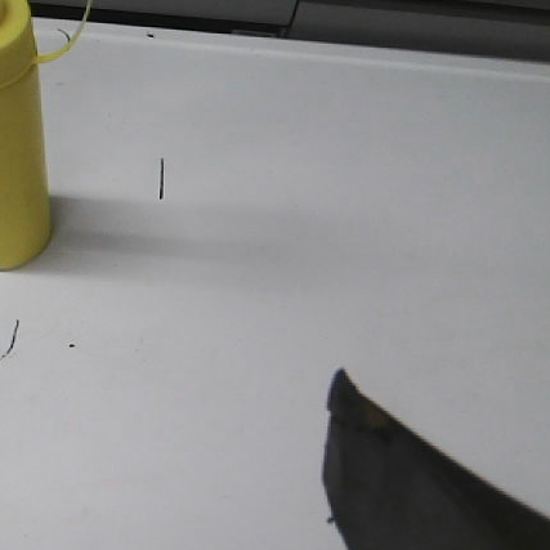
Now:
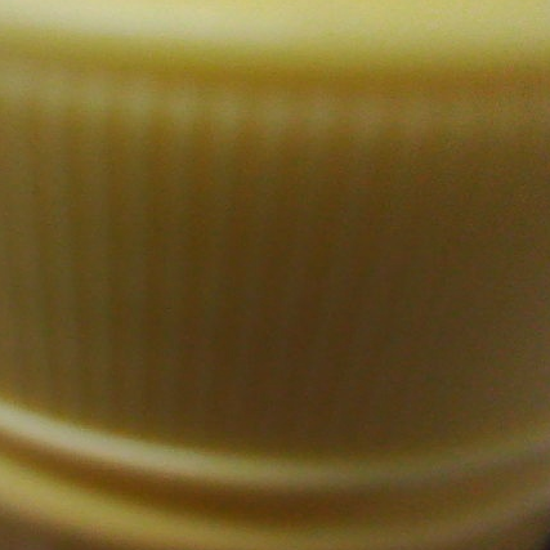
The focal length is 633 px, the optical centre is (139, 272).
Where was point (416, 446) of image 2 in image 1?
on the gripper
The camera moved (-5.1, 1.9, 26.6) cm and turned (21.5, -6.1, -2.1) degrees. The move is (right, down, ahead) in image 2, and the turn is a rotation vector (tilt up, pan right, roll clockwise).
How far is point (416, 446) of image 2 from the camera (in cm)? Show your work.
In image 1: it moves with the camera, so can't triangulate
Estimated depth ≈ 9.4 cm
